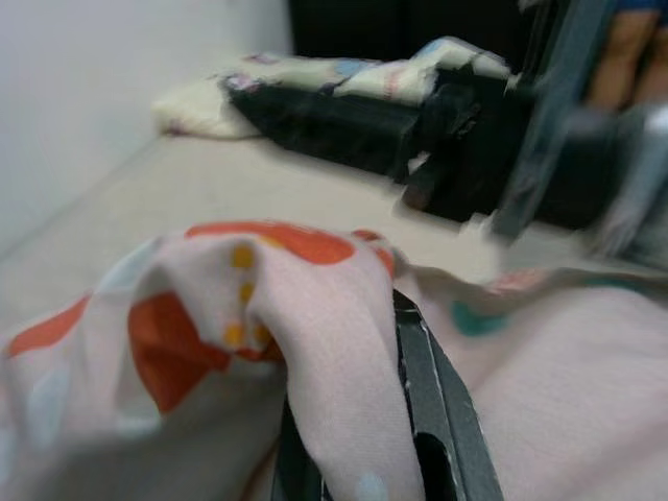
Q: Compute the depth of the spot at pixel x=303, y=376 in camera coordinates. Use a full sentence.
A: The distance from the camera to the spot at pixel x=303, y=376 is 6 cm.
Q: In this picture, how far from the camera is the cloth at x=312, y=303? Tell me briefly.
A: The cloth at x=312, y=303 is at a depth of 7 cm.
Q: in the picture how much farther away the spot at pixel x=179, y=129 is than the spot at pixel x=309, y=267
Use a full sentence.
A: Taking the spot at pixel x=309, y=267 as the reference, the spot at pixel x=179, y=129 is farther away by 83 cm.
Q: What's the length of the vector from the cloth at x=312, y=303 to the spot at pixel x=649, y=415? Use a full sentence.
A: The Euclidean distance from the cloth at x=312, y=303 to the spot at pixel x=649, y=415 measures 7 cm.
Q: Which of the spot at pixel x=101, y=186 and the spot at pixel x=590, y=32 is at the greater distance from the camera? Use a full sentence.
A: Between the spot at pixel x=101, y=186 and the spot at pixel x=590, y=32, the greater distance from the camera belongs to the spot at pixel x=101, y=186.
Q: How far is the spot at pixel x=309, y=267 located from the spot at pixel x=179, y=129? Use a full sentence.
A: A string stretched from the spot at pixel x=309, y=267 to the spot at pixel x=179, y=129 would measure 94 cm.
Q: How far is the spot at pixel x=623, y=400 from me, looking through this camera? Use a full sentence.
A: The depth at the spot at pixel x=623, y=400 is 8 cm.
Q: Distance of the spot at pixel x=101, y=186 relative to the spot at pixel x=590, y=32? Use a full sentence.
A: The vector from the spot at pixel x=590, y=32 to the spot at pixel x=101, y=186 has a length of 96 cm.
